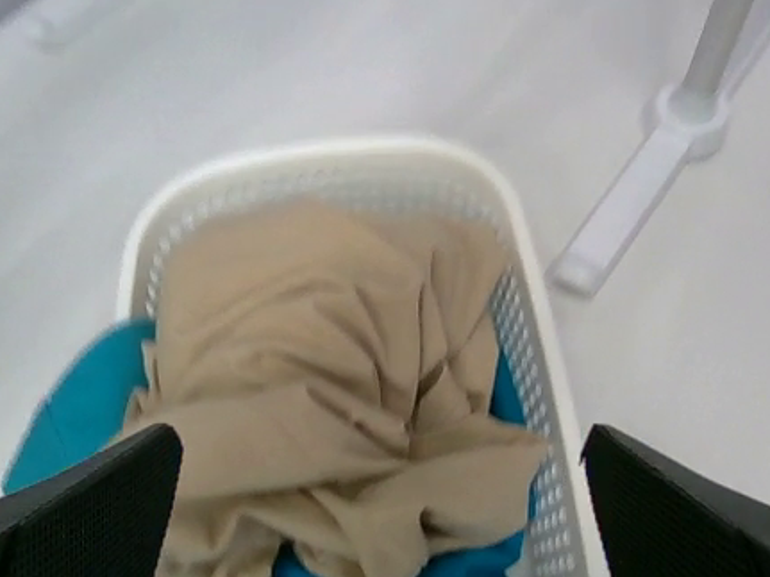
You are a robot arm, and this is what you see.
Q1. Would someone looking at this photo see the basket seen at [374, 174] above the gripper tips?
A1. yes

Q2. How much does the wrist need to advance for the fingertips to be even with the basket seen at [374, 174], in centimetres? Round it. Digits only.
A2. 30

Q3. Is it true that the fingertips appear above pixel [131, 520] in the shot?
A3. yes

